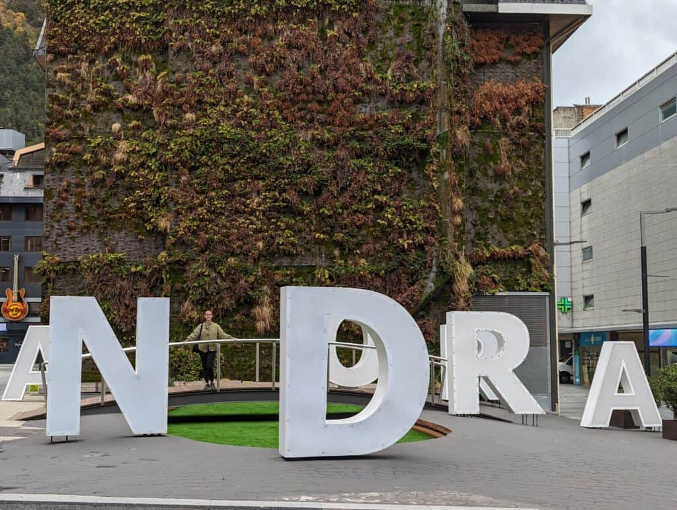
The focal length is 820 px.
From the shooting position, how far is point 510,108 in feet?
76.1

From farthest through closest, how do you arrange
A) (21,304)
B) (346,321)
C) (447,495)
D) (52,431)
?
(21,304) > (346,321) > (52,431) > (447,495)

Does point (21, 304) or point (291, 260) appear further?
point (21, 304)

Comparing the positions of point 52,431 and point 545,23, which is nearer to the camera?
point 52,431

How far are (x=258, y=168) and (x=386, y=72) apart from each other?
4.38 meters

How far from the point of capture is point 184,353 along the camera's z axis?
19953 mm

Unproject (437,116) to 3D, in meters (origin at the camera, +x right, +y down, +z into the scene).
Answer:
(2.66, -3.72, 22.20)

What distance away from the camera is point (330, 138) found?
2175cm

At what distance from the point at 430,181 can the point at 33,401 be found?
1118 centimetres

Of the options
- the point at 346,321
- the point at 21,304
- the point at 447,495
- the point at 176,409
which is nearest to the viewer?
the point at 447,495

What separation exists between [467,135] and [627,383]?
31.5 feet

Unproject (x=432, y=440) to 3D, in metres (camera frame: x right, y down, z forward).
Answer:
(1.27, 2.51, 11.14)

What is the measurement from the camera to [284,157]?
21.6 m

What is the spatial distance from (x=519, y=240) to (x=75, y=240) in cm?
1198

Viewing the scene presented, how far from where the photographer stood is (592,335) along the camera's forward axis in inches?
1860

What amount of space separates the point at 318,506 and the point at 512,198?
1780 centimetres

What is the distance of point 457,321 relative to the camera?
43.1 ft

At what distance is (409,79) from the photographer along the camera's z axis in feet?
73.2

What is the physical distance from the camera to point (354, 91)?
21984mm

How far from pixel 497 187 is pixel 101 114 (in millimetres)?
10957

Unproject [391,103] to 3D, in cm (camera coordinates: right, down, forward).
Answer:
(143, -408, 2220)

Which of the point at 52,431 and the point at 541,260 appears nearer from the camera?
the point at 52,431

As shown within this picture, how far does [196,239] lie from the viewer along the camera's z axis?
69.6 feet
